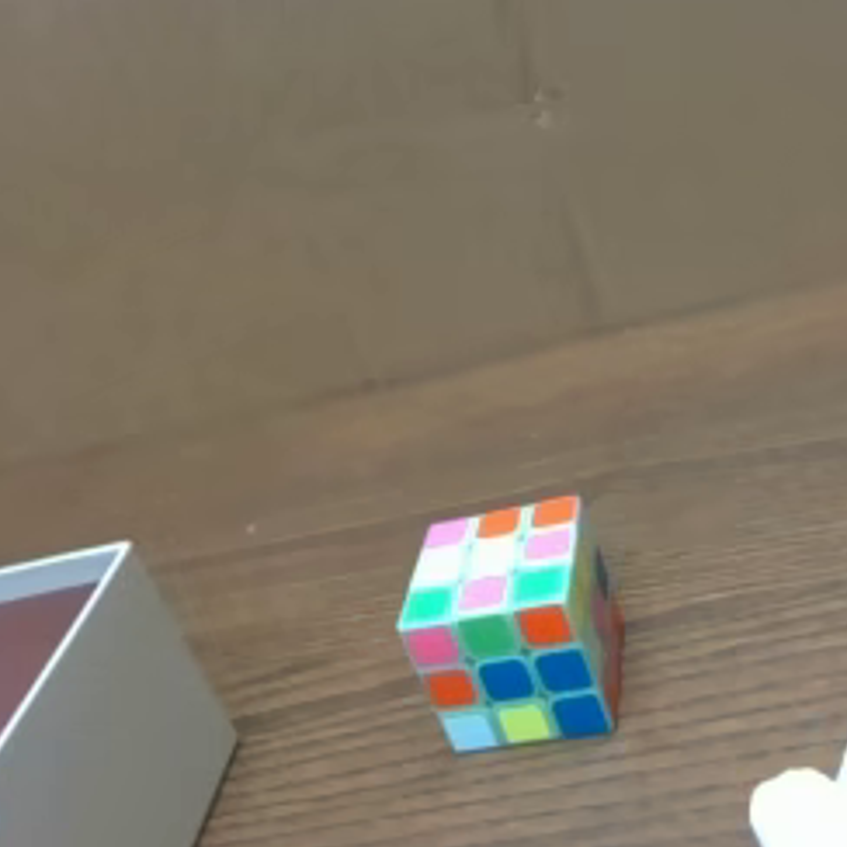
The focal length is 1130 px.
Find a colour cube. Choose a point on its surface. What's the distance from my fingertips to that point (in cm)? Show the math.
Where the fingertips would meet: at (501, 801), depth: about 9.5 cm
Colour cube: at (508, 623), depth: about 34.2 cm
Forward = object depth - fingertip depth = 34.2 - 9.5 = 24.7 cm
Right of the fingertips: about 0.2 cm
Down from the fingertips: about 3.7 cm
Distance = sqrt(forward^2 + right^2 + down^2) = sqrt(24.7^2 + 0.2^2 + 3.7^2) = 25.0 cm
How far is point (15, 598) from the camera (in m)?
0.393
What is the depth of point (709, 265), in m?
0.604
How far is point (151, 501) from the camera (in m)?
0.626
